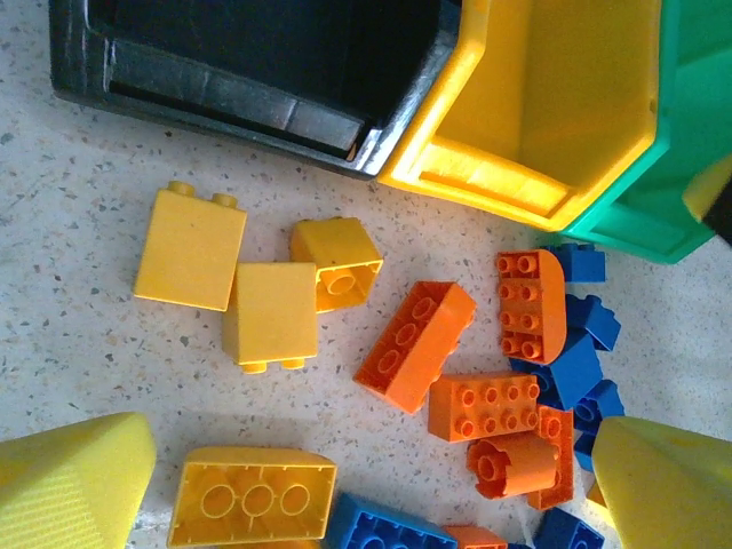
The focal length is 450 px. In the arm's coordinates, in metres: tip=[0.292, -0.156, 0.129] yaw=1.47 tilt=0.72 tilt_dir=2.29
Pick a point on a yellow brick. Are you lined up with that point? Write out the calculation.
Yellow brick: pixel (195, 233)
Going straight down, the gripper lands at: (252, 368)
Gap right in the picture ≈ -0.022 m
Gap up in the picture ≈ 0.050 m
Picture right, in the arm's axes = (cos(yaw), sin(yaw)) = (cos(1.47), sin(1.47)) = (0.101, 0.995)
Picture up, in the arm's axes = (-sin(yaw), cos(yaw)) = (-0.995, 0.101)
Move = gap right * picture right + gap up * picture up = -0.022 * (0.101, 0.995) + 0.050 * (-0.995, 0.101) = (-0.052, -0.017) m
Target = tip + move = (0.292, -0.156) + (-0.052, -0.017) = (0.240, -0.173) m
Length of the move = sqrt((-0.052)^2 + (-0.017)^2) = 0.055 m
Lined up (within 0.02 m)? 0.055 >= 0.02, so no
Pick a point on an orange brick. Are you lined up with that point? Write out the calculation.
Orange brick: pixel (407, 357)
Going straight down, the gripper lands at: (252, 368)
Gap right in the picture ≈ 0.069 m
Gap up in the picture ≈ 0.000 m
Picture right, in the arm's axes = (cos(yaw), sin(yaw)) = (cos(1.47), sin(1.47)) = (0.101, 0.995)
Picture up, in the arm's axes = (-sin(yaw), cos(yaw)) = (-0.995, 0.101)
Move = gap right * picture right + gap up * picture up = 0.069 * (0.101, 0.995) + 0.000 * (-0.995, 0.101) = (0.007, 0.069) m
Target = tip + move = (0.292, -0.156) + (0.007, 0.069) = (0.299, -0.087) m
Length of the move = sqrt(0.007^2 + 0.069^2) = 0.069 m
Lined up (within 0.02 m)? 0.069 >= 0.02, so no
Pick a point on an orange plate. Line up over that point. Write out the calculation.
Orange plate: pixel (532, 317)
Going straight down, the gripper lands at: (252, 368)
Gap right in the picture ≈ 0.153 m
Gap up in the picture ≈ 0.015 m
Picture right, in the arm's axes = (cos(yaw), sin(yaw)) = (cos(1.47), sin(1.47)) = (0.101, 0.995)
Picture up, in the arm's axes = (-sin(yaw), cos(yaw)) = (-0.995, 0.101)
Move = gap right * picture right + gap up * picture up = 0.153 * (0.101, 0.995) + 0.015 * (-0.995, 0.101) = (0.001, 0.154) m
Target = tip + move = (0.292, -0.156) + (0.001, 0.154) = (0.293, -0.002) m
Length of the move = sqrt(0.001^2 + 0.154^2) = 0.154 m
Lined up before the move (within 0.02 m)? 0.154 >= 0.02, so no
